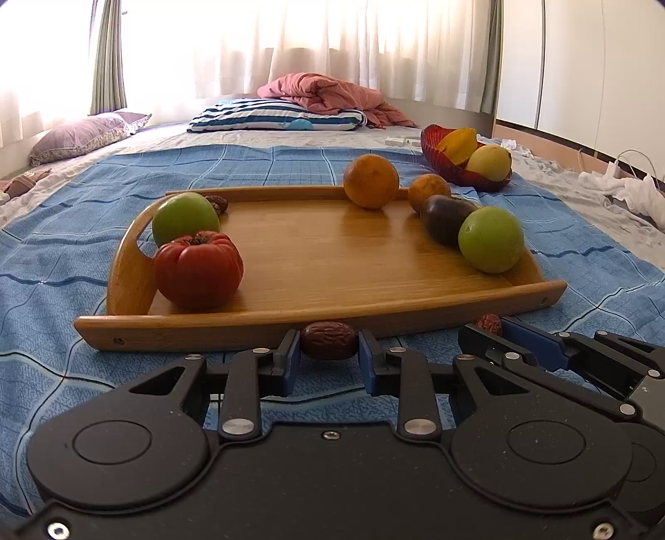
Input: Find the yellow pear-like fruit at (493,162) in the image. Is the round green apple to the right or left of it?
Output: left
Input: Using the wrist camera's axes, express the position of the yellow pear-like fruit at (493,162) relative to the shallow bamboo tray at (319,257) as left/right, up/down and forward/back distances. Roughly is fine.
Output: 316mm to the right / 186mm up / 244mm forward
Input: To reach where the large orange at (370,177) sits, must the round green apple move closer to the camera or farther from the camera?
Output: farther
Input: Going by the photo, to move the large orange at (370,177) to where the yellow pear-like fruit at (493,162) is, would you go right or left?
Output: right
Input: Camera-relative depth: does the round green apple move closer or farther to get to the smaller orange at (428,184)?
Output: farther
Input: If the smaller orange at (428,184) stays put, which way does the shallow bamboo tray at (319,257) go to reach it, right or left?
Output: right
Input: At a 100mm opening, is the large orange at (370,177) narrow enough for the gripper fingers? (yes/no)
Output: yes
